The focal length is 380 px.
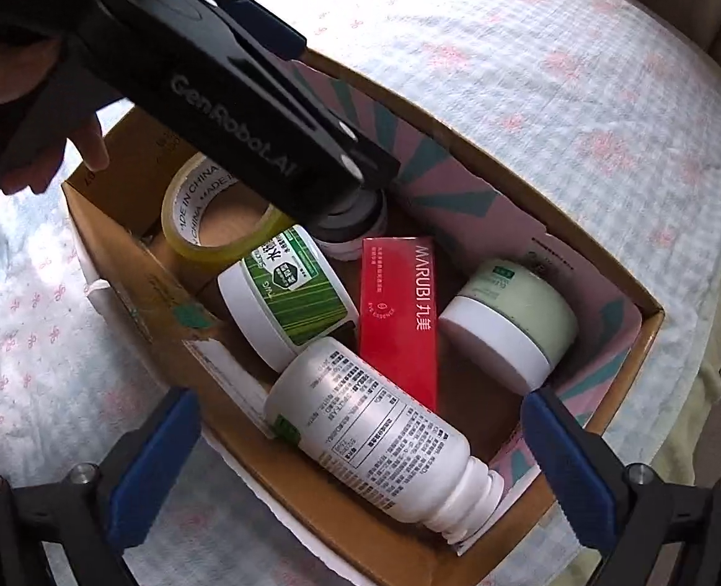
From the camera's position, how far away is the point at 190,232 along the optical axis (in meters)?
0.26

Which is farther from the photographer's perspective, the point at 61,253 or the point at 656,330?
the point at 61,253

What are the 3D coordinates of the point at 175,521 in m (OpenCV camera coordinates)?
(-0.126, 0.158, 0.205)

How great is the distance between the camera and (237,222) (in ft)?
0.89

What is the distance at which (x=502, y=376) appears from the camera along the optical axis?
191mm

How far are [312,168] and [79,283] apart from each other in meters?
0.30

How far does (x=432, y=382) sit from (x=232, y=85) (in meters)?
0.16

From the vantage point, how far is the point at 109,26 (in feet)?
0.16

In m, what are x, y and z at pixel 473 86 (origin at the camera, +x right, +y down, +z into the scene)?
(0.100, -0.181, 0.291)

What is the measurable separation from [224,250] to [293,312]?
0.229 feet

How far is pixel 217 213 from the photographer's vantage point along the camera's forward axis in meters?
0.27

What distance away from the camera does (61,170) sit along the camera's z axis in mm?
316

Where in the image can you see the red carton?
(402, 322)

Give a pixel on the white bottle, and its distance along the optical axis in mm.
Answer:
(377, 434), 140 mm

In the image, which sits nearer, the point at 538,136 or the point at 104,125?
the point at 538,136

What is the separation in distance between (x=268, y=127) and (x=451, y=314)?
0.448 feet

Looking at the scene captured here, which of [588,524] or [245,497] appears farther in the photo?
[245,497]

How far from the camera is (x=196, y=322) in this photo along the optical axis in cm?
20.2

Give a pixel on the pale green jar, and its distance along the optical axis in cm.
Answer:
(510, 322), 16.8 cm

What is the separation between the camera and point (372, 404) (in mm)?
146
